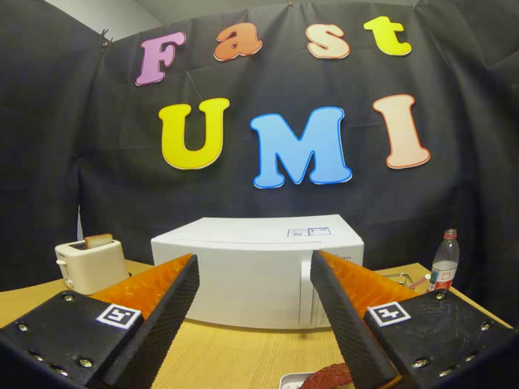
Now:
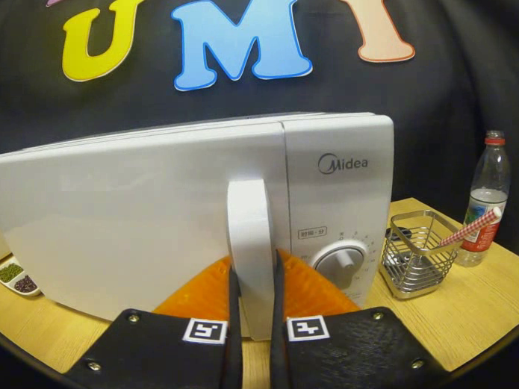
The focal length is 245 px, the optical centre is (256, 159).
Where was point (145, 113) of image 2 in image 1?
[232, 200]
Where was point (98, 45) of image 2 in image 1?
[194, 142]
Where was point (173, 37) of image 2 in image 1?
[252, 144]
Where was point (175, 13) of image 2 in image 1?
[252, 123]
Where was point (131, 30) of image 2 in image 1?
[220, 135]
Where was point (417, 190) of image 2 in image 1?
[422, 256]
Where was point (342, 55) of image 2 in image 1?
[374, 162]
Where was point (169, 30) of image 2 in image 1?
[249, 137]
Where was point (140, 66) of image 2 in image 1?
[227, 162]
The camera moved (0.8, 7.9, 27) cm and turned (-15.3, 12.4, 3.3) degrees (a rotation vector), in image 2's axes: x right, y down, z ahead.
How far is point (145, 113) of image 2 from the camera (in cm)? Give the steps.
In image 1: (232, 200)
Lens distortion: too large to triangulate
Estimated depth ≈ 53.9 cm
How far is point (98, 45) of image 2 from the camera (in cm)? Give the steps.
In image 1: (194, 142)
Lens distortion: too large to triangulate
Estimated depth ≈ 51.2 cm
